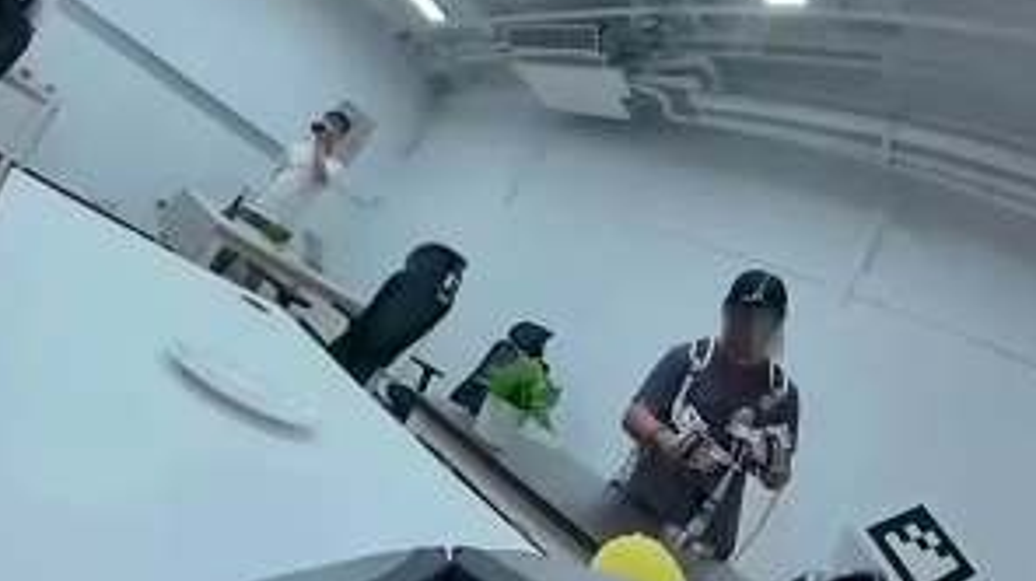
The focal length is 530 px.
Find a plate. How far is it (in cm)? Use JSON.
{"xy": [267, 400], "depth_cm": 50.6}
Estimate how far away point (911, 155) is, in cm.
197.8
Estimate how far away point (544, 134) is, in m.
4.226
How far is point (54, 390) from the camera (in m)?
0.306
